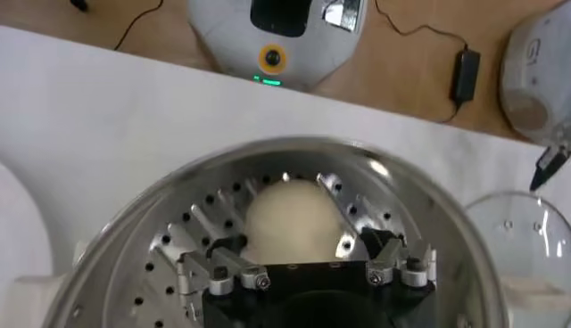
Report the depth value at the spot at pixel x=442, y=29. [cm] Tell me briefly.

About 122.6 centimeters.

Estimate depth: the spot at pixel x=439, y=224. [cm] Tell me briefly.

About 23.3 centimeters.

Which of these two is further from the camera: the spot at pixel x=462, y=87, the spot at pixel x=121, y=85? Answer in a sentence.

It would be the spot at pixel x=462, y=87.

